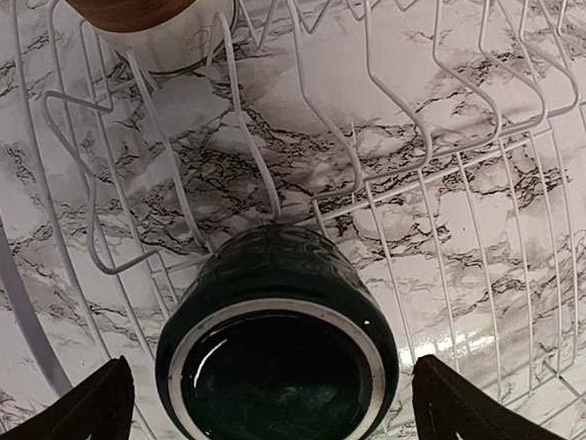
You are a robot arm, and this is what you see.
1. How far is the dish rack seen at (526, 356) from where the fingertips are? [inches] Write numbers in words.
ten inches
